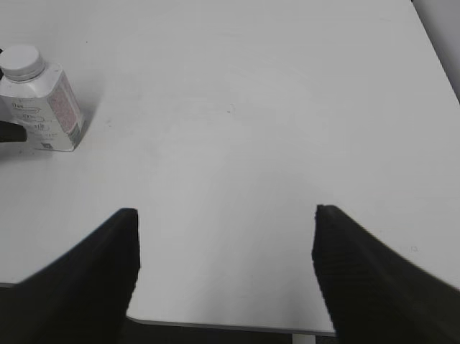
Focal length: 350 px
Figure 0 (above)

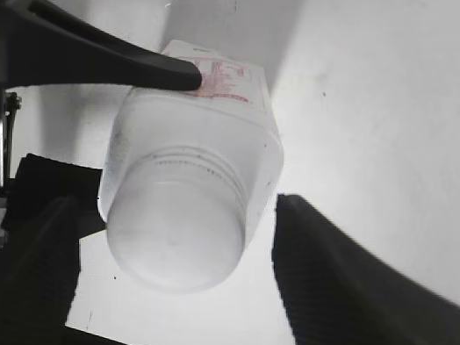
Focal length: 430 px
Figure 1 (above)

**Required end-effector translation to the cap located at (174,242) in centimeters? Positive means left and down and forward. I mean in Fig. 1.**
(0.1, 0.2, -0.3)

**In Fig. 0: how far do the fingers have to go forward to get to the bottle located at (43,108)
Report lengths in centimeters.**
26.9

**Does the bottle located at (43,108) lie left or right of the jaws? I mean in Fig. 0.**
left

